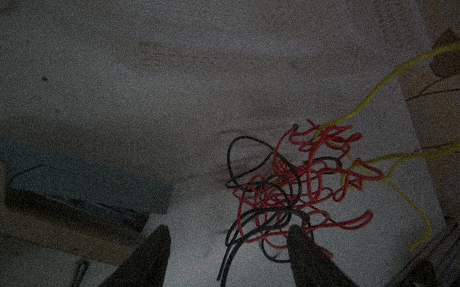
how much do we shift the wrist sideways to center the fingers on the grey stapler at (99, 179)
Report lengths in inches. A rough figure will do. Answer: left 4 inches
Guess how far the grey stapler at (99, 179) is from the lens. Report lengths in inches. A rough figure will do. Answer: roughly 5 inches
